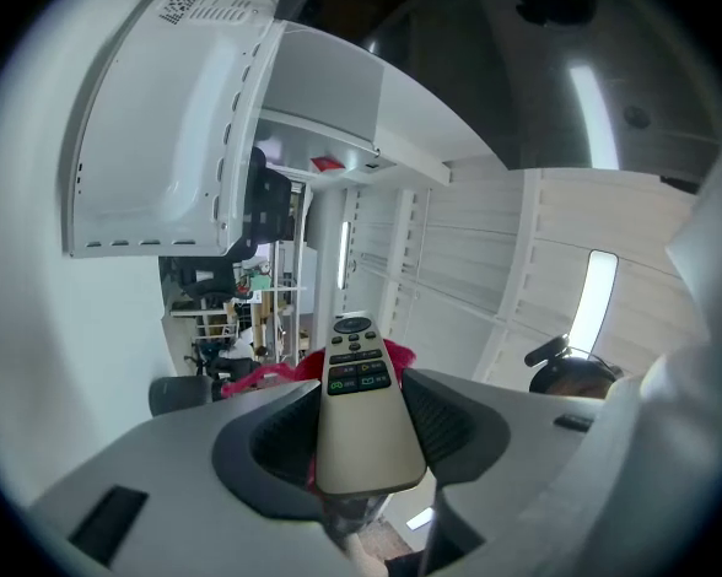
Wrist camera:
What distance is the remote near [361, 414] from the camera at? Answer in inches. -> 3.7in
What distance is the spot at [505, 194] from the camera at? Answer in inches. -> 53.4in
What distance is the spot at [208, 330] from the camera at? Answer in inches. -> 105.5in
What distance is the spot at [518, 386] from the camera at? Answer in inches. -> 54.4in
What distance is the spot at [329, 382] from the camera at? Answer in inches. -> 4.3in
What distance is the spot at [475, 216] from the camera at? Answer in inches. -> 64.8in
